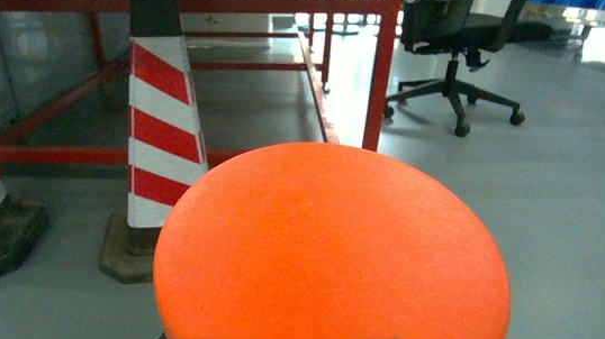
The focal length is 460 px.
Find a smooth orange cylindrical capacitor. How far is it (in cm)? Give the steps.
Location: (331, 305)
Endpoints: (161, 318), (509, 318)
Size in the image = 509 - 161 = 348 px
True size ≈ 4.7 cm
Distance from the camera = focal length · true size / size in the image = 460 · 4.7 / 348 = 6.2 cm
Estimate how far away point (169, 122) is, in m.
0.990
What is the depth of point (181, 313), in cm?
6.1
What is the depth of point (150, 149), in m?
1.005
